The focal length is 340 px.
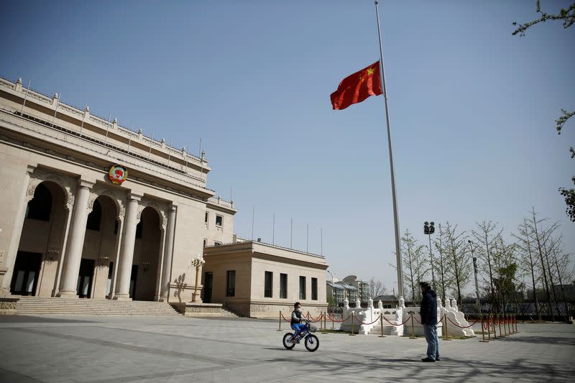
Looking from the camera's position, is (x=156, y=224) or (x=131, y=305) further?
(x=156, y=224)

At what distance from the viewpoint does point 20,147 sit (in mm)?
25625

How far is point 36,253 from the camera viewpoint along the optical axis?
29.6 m

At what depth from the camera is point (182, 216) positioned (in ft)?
120

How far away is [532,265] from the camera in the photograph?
41.1m

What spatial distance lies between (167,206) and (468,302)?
201 ft

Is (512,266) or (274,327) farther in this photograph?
(512,266)

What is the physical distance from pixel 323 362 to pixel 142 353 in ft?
15.6

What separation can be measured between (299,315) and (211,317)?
73.9 feet

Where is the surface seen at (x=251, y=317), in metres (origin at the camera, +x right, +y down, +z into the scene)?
(-3.53, 12.32, 33.41)

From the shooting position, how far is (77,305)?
2489 centimetres

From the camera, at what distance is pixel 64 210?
3097 cm

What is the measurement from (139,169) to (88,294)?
12.8m

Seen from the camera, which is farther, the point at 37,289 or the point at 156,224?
the point at 156,224

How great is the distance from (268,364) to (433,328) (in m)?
4.93

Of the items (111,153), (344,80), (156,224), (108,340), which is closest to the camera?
(108,340)

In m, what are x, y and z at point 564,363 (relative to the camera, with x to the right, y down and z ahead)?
(7.41, 4.61, 9.17)

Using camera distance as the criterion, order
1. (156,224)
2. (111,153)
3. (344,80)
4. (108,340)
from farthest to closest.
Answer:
(156,224)
(111,153)
(344,80)
(108,340)

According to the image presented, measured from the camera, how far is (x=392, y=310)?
20.8 meters

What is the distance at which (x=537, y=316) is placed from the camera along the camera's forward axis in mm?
39469

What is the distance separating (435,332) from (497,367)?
1.64 m

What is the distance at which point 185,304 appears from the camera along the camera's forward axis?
3073 centimetres

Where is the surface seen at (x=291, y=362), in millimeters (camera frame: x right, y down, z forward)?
(99, 4265, 8555)
